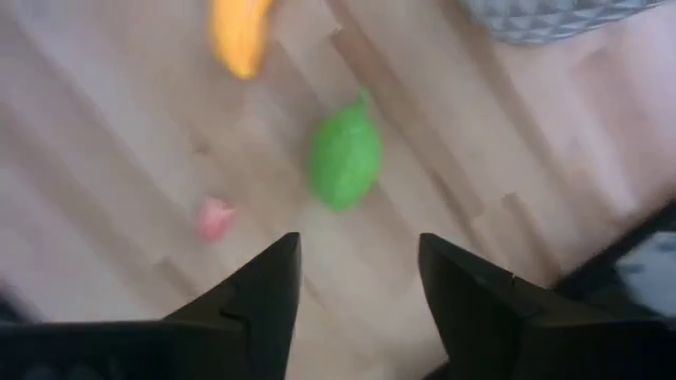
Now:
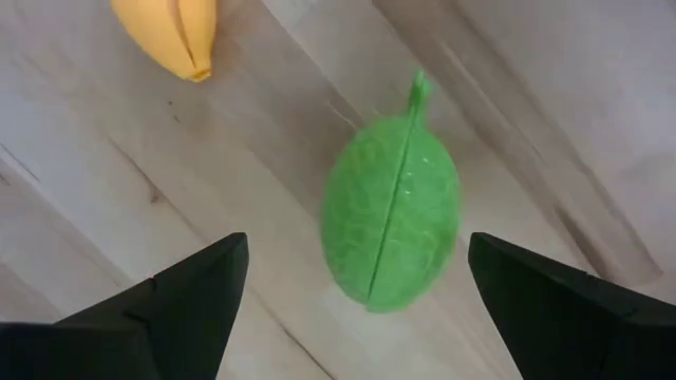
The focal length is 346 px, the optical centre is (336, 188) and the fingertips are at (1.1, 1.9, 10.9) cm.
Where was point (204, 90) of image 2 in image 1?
[243, 87]
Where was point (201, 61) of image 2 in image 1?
[252, 69]
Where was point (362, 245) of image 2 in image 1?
[329, 176]
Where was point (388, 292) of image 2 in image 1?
[340, 198]
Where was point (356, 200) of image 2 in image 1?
[327, 153]
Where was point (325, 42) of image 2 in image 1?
[314, 70]
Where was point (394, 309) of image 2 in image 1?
[342, 210]
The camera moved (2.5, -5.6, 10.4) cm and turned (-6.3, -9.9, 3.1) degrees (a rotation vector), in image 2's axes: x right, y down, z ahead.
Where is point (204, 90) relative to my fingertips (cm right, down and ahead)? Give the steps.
Same point in image 1: (243, 87)
Lens distortion: small
With the camera's turn undone = (243, 87) rotated by (6.3, 9.9, -3.1) degrees = (296, 52)
Shift in x = 296 - 204 = 92 px
Pixels from centre = 296 - 336 = -40 px
Depth = (focal length * move right - pixels from centre * move ahead) / shift = (346 * 2.5 - (-40) * 10.4) / 92 = (865 - (-416)) / 92 = 1281 / 92 = 13.9 cm
Right of the camera = (x - centre x) * depth / focal length = (204 - 336) * 13.9 / 346 = -5.3 cm
Down from the camera = (y - centre y) * depth / focal length = (90 - 188) * 13.9 / 346 = -3.9 cm
Offset = (right, down, depth) - fingertips = (-5.3, -3.9, 13.9) - (1.1, 1.9, 10.9) = (-6.4, -5.8, 3.0) cm
Would closing now pinch that exact spot? no
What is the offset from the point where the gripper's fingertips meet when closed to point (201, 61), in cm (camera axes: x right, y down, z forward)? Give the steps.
Same point in image 1: (252, 69)
Lens distortion: small
With the camera's turn undone = (252, 69) rotated by (6.3, 9.9, -3.1) degrees = (304, 32)
Shift in x = 304 - 201 = 103 px
Pixels from centre = 304 - 336 = -32 px
Depth = (focal length * move right - pixels from centre * move ahead) / shift = (346 * 2.5 - (-32) * 10.4) / 103 = (865 - (-332.8)) / 103 = 1197.8 / 103 = 11.6 cm
Right of the camera = (x - centre x) * depth / focal length = (201 - 336) * 11.6 / 346 = -4.5 cm
Down from the camera = (y - centre y) * depth / focal length = (61 - 188) * 11.6 / 346 = -4.3 cm
Offset = (right, down, depth) - fingertips = (-4.5, -4.3, 11.6) - (1.1, 1.9, 10.9) = (-5.6, -6.2, 0.7) cm
Would closing now pinch that exact spot? no
